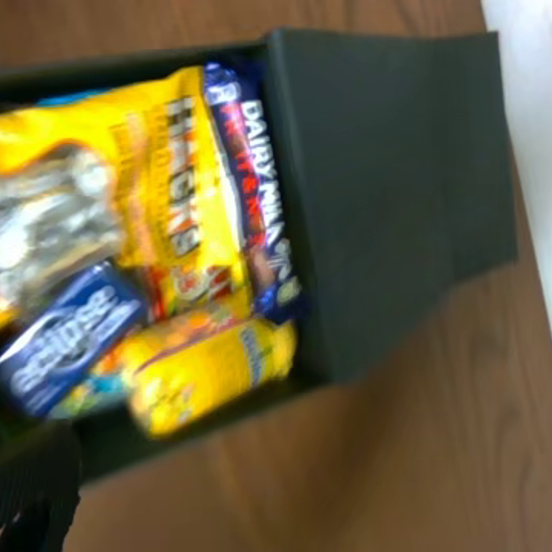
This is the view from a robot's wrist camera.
Query: How much do the fingers need to go left or right to get in line with the small blue packet at [46, 361]?
Result: left: 13.5 centimeters
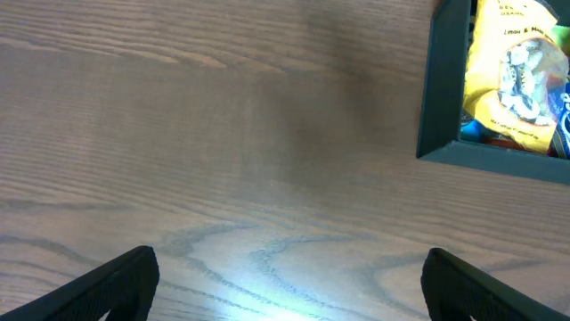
Query: How much do the fingers need to go left or right to get in line with the yellow candy packet?
Result: right: 21.1 centimeters
